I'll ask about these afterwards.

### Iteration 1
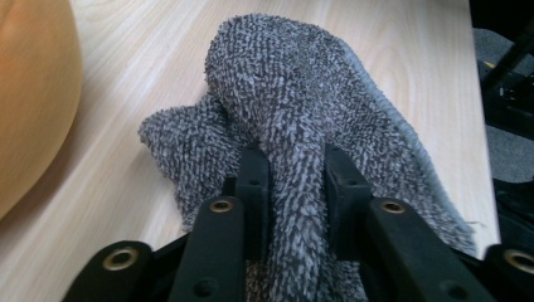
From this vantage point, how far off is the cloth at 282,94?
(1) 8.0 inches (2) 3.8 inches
(2) 3.8 inches

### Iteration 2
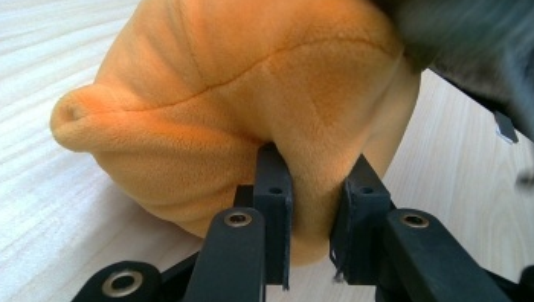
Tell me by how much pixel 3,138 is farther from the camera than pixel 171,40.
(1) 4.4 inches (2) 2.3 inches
(2) 2.3 inches
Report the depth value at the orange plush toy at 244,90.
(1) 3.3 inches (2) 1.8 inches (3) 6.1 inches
(1) 3.3 inches
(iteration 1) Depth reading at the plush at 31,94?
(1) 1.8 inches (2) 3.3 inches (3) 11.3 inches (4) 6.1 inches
(2) 3.3 inches
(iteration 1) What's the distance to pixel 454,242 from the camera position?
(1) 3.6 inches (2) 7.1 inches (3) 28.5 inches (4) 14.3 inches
(1) 3.6 inches
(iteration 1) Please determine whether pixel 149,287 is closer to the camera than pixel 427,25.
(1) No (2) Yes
(2) Yes
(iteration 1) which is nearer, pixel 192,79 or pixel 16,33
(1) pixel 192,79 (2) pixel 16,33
(2) pixel 16,33
